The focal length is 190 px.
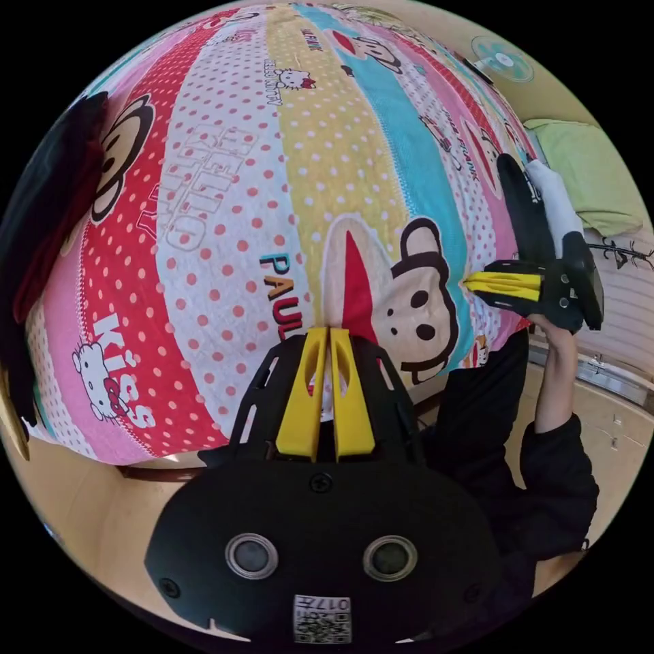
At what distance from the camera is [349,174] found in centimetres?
14.9

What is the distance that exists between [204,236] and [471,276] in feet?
1.085

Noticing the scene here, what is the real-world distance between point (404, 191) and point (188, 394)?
305mm

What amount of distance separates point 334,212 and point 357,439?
0.172m

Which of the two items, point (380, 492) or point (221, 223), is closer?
point (380, 492)

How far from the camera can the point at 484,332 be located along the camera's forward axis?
0.270 m

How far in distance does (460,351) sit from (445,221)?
0.192m

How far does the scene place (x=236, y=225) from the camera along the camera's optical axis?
13.4cm

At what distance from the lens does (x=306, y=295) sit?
164 millimetres

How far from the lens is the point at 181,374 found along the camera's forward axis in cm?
14.2

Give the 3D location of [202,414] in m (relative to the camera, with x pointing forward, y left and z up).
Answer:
(0.157, 0.125, -0.079)

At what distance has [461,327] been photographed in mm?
244

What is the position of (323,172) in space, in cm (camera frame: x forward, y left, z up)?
(14.2, 0.5, 15.2)

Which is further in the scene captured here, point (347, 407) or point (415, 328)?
point (415, 328)

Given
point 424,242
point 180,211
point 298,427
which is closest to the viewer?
point 298,427

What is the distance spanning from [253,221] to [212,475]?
16.8 centimetres

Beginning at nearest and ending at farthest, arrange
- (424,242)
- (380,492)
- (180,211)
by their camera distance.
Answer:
(380,492), (180,211), (424,242)

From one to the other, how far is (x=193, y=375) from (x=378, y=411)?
0.160 metres

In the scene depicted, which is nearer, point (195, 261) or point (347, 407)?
point (347, 407)

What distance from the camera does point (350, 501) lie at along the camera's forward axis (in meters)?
0.041

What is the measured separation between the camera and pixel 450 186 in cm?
19.8

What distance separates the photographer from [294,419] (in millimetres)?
70

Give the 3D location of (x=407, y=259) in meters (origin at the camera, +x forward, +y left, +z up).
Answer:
(0.188, -0.084, 0.080)
